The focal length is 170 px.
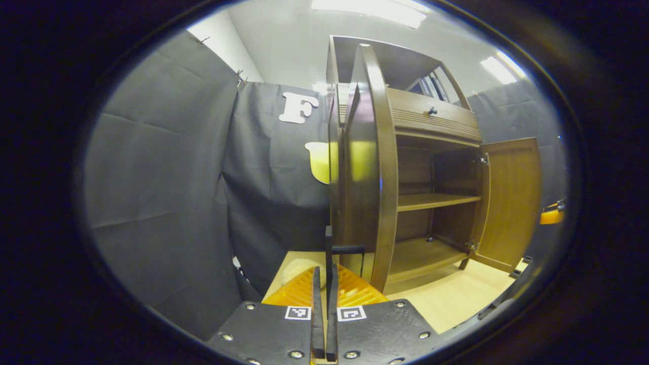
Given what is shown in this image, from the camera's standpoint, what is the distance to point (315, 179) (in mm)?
893

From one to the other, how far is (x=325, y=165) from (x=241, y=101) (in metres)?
0.761

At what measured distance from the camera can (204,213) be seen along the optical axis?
566 millimetres

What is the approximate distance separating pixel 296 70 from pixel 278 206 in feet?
8.214

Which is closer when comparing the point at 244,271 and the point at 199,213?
the point at 199,213

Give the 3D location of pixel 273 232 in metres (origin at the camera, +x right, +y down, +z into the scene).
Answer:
(-0.277, 0.290, 0.814)

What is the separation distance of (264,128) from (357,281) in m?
0.978

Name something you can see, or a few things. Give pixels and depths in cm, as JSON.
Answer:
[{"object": "cabinet", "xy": [435, 168], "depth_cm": 74.5}]

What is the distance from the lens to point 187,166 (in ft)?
1.636

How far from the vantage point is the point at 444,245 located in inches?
23.12

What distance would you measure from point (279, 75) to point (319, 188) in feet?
8.243

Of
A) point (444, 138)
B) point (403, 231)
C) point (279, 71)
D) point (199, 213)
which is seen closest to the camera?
point (444, 138)

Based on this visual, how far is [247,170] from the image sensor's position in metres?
0.795

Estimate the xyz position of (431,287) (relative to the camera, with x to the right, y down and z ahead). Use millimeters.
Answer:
(387, 418, 374)

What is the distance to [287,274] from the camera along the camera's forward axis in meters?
0.523

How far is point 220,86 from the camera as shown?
66.8cm

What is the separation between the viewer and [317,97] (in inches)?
44.16

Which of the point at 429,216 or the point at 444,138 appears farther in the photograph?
the point at 429,216
